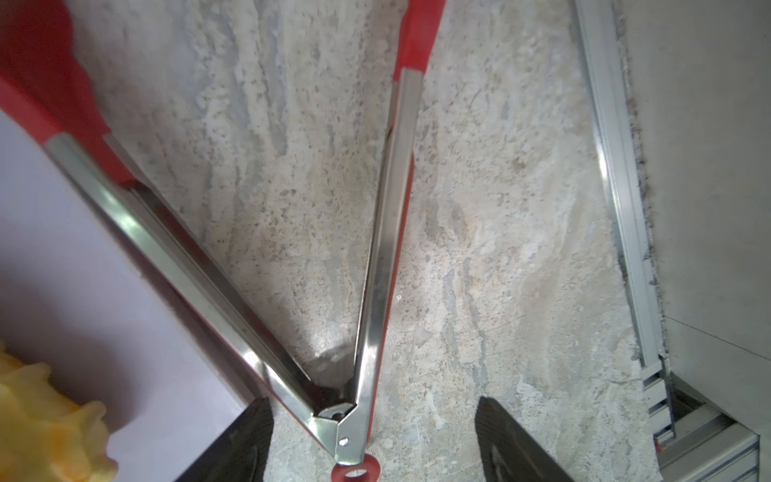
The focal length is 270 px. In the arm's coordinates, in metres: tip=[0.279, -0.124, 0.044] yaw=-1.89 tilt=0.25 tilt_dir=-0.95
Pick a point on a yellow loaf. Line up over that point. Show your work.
Yellow loaf: pixel (52, 432)
Going straight down, the gripper lands at: (362, 385)
Error right in the picture: about -0.096 m
Error up in the picture: about 0.005 m, after correcting for the viewing angle (in raw pixels, the point is below the landing spot)
Picture right, in the arm's axes = (cos(yaw), sin(yaw)) = (cos(-1.89), sin(-1.89)) = (-0.314, -0.949)
Picture up, in the arm's axes = (-sin(yaw), cos(yaw)) = (0.949, -0.314)
Move = error right * picture right + error up * picture up = -0.096 * (-0.314, -0.949) + 0.005 * (0.949, -0.314) = (0.035, 0.090) m
Target = tip + move = (0.279, -0.124) + (0.035, 0.090) = (0.314, -0.034) m
Length of the move = sqrt(0.035^2 + 0.090^2) = 0.097 m
Already lined up (within 0.02 m)? 0.097 >= 0.02, so no
